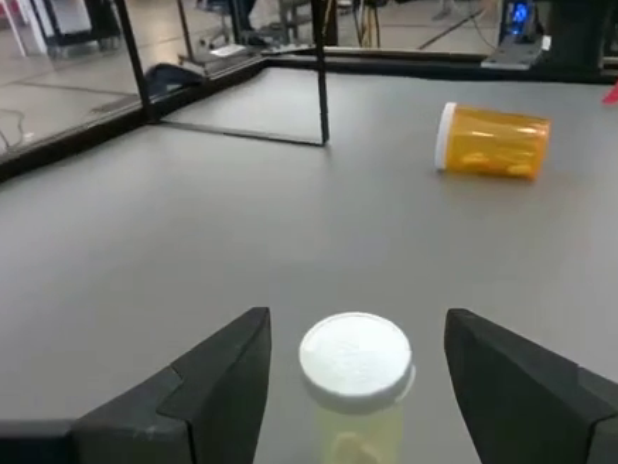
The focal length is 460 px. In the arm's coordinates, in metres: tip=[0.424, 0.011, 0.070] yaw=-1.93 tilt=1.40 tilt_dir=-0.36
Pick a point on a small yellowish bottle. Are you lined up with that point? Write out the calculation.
Small yellowish bottle: at (352, 401)
Spot straight below the gripper: (360, 334)
Offset right in the image: about -0.002 m
Offset up in the image: about -0.017 m
Image right, in the arm's axes = (cos(yaw), sin(yaw)) = (cos(-1.93), sin(-1.93)) = (-0.352, -0.936)
Image up, in the arm's axes = (-sin(yaw), cos(yaw)) = (0.936, -0.352)
Move = offset right * image right + offset up * image up = -0.002 * (-0.352, -0.936) + (-0.017) * (0.936, -0.352) = (-0.015, 0.008) m
Target = tip + move = (0.424, 0.011) + (-0.015, 0.008) = (0.409, 0.019) m
Length of the move = sqrt((-0.015)^2 + 0.008^2) = 0.017 m
Lined up (within 0.02 m)? 0.017 < 0.02, so yes
